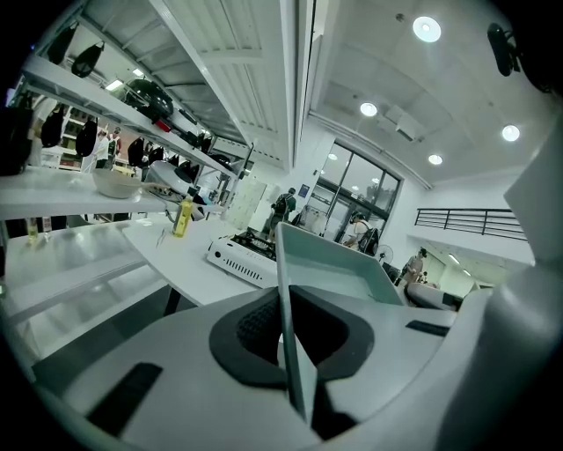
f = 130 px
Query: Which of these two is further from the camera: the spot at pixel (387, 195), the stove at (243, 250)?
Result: the spot at pixel (387, 195)
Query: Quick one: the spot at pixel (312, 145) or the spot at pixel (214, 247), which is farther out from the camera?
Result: the spot at pixel (312, 145)
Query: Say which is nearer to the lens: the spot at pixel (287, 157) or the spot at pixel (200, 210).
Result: the spot at pixel (200, 210)
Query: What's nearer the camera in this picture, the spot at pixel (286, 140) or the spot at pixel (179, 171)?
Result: the spot at pixel (179, 171)
